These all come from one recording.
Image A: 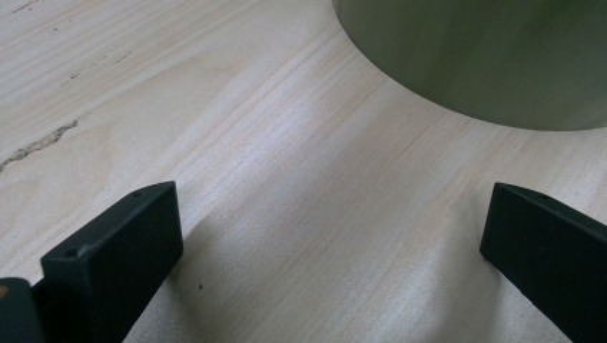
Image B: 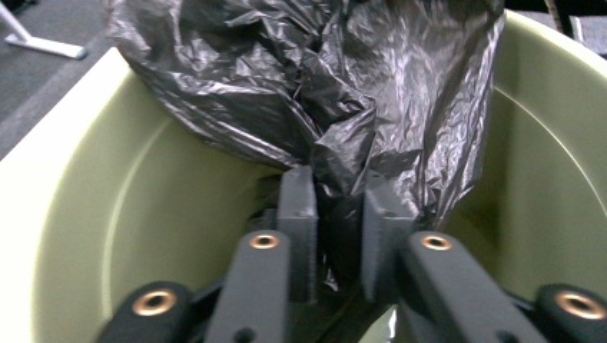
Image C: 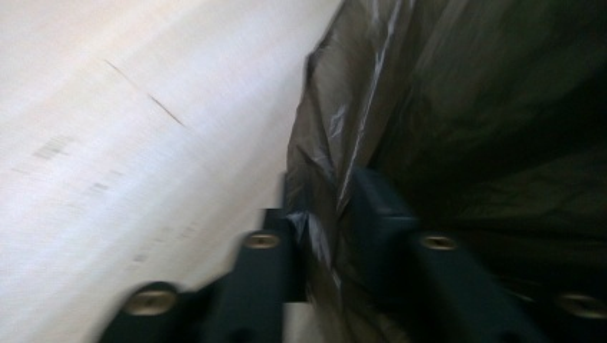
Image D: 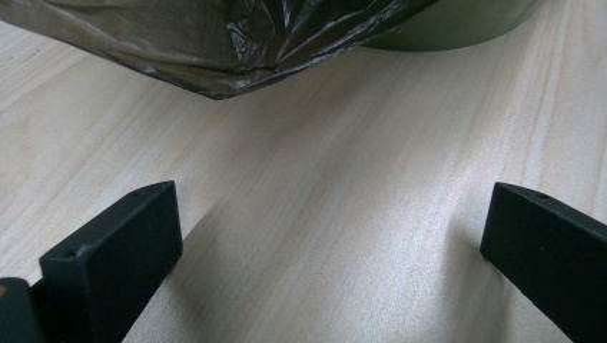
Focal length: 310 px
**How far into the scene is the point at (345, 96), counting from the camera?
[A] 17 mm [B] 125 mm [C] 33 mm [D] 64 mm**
B

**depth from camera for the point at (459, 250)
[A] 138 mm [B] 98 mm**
B

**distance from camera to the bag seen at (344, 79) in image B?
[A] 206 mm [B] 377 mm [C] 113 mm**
C

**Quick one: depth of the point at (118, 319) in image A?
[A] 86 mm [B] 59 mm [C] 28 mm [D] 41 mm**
B

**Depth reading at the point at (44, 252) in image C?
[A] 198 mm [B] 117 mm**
B

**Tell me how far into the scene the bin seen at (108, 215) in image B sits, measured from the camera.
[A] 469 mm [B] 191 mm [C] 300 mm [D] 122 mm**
D

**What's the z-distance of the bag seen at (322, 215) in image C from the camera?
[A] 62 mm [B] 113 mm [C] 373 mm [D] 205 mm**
B

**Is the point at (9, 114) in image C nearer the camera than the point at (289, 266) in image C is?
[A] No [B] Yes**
A

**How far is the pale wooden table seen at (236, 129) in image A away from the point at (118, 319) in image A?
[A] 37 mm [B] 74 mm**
B

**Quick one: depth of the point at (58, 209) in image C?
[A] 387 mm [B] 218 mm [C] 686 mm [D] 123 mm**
D

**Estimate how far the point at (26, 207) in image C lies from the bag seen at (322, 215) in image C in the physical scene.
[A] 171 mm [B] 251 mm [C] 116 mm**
C

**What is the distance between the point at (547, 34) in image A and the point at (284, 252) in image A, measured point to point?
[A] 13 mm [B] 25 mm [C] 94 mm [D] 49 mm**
C

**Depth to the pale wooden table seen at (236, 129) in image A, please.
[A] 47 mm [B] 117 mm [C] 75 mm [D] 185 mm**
B

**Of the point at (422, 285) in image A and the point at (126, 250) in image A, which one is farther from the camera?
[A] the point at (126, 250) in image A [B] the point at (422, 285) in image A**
B

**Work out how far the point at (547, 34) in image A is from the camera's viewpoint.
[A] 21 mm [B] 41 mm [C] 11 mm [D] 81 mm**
D

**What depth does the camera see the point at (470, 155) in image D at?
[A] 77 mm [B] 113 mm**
B

